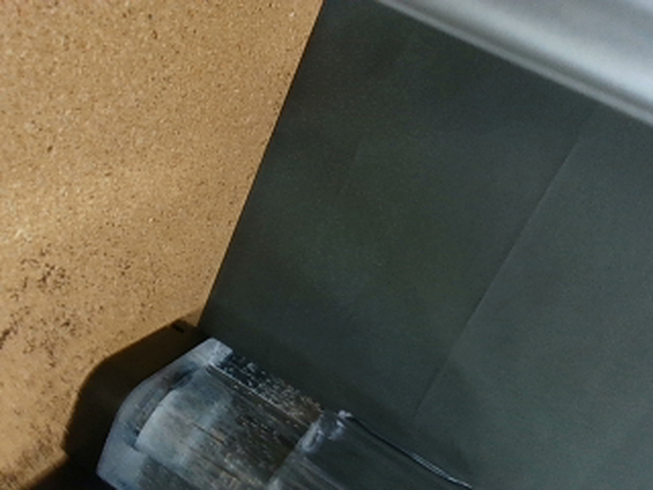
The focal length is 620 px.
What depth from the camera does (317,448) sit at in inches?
18.43

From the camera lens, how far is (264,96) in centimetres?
43.0

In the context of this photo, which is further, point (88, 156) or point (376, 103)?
point (376, 103)

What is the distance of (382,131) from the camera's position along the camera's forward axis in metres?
0.439

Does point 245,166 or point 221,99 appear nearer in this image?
point 221,99

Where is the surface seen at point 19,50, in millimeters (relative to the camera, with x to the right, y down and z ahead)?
(-115, -70, 228)

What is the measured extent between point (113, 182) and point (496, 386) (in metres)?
0.295

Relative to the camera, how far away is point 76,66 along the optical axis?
25.8 cm

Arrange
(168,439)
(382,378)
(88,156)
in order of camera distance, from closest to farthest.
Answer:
(88,156), (168,439), (382,378)

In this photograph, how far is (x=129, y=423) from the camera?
407 millimetres

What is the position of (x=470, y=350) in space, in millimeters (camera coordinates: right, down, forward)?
(97, 78, 450)

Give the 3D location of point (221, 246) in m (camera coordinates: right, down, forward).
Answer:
(-0.091, 0.003, 0.497)

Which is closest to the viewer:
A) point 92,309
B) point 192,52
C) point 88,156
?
point 88,156

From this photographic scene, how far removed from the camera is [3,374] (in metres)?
0.318

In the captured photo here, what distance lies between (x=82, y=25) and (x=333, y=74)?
0.221m

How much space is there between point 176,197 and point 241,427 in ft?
0.536

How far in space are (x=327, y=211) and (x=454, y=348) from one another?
13.7cm

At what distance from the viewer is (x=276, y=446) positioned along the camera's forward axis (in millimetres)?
429

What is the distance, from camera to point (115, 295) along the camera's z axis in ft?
1.250

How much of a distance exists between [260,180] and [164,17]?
0.201 metres

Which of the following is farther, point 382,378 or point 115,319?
point 382,378

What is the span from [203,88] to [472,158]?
0.182 m

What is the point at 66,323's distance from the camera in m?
0.347
